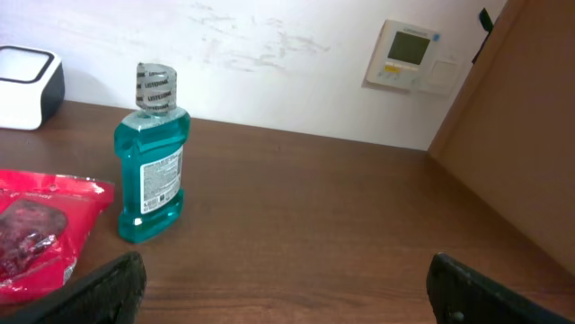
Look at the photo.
Prompt: How much left-right adjustment before the fingers are lined up with the red snack packet at [52, 203] (centimetres)?
Response: left by 21.6

Prompt: Still short of the red snack packet at [52, 203] after the jaws advance 25 cm straight ahead? Write 1 for yes and 0 for no.
Response: 0

